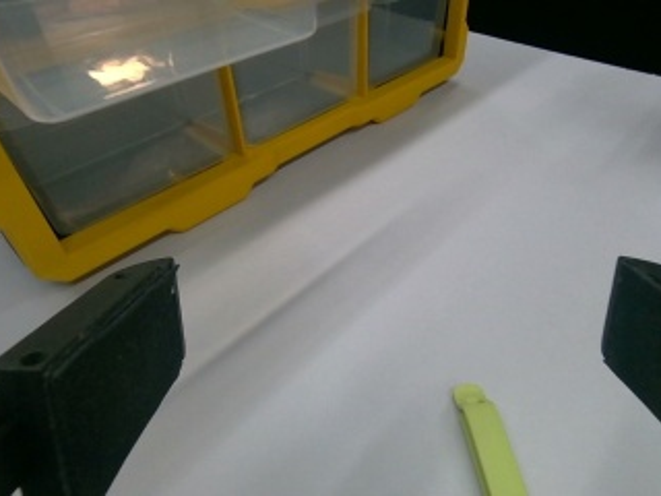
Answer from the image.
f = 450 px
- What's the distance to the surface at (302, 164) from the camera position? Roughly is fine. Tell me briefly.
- The depth is 34 cm.
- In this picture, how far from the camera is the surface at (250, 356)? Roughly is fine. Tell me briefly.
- Depth: 21 cm.
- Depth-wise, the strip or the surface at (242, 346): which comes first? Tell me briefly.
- The strip is nearer.
